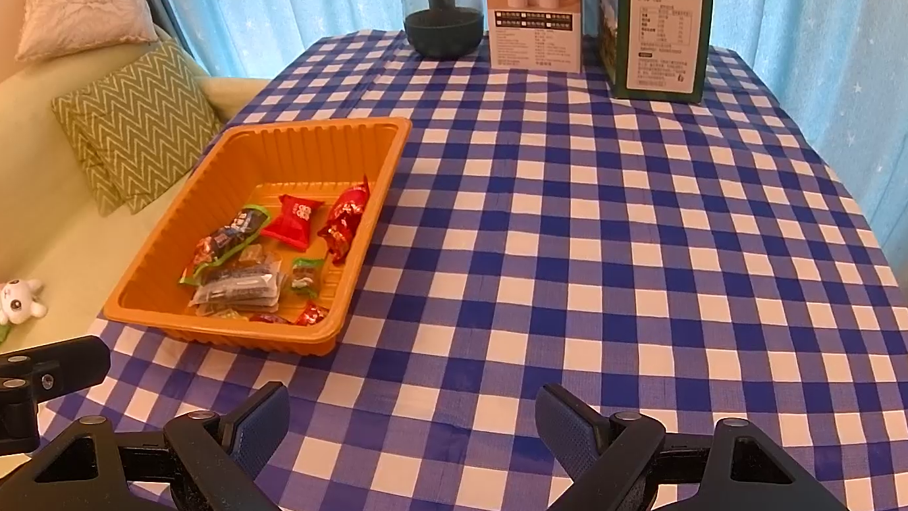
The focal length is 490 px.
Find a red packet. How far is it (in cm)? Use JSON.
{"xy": [296, 220], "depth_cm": 46.4}
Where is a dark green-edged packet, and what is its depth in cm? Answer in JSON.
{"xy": [227, 242], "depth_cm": 44.8}
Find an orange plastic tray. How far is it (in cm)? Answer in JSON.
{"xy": [309, 137], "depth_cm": 51.0}
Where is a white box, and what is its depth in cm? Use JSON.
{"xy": [532, 15], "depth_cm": 61.5}
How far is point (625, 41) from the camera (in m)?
0.531
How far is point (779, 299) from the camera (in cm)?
34.3
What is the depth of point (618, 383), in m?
0.325
